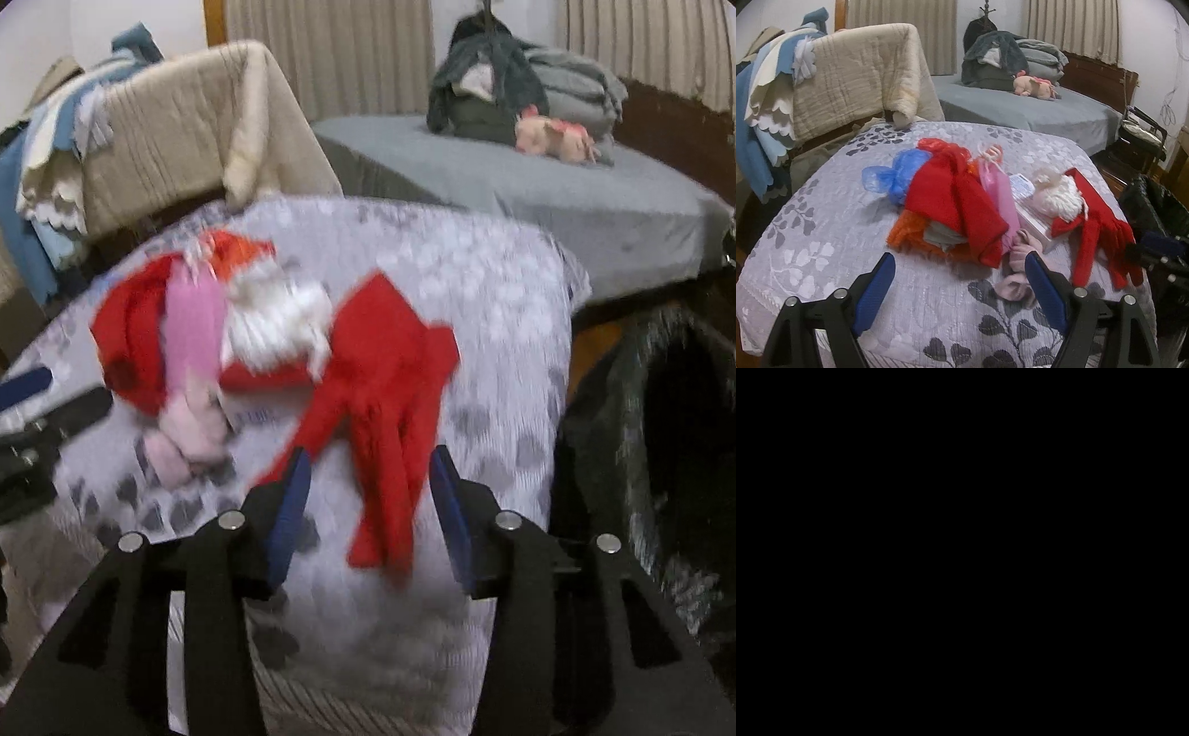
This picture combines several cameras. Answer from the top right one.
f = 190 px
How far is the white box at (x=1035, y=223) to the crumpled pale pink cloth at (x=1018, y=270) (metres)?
The distance is about 0.054m.
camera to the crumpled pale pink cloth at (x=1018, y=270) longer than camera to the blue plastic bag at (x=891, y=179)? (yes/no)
No
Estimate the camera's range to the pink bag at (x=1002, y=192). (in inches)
The pink bag at (x=1002, y=192) sits about 6.8in away.
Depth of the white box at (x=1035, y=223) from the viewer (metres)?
It's roughly 0.179m from the lens.
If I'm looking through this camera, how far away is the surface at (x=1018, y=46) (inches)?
It's 45.7in away.
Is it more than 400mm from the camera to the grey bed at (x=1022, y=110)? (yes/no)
Yes
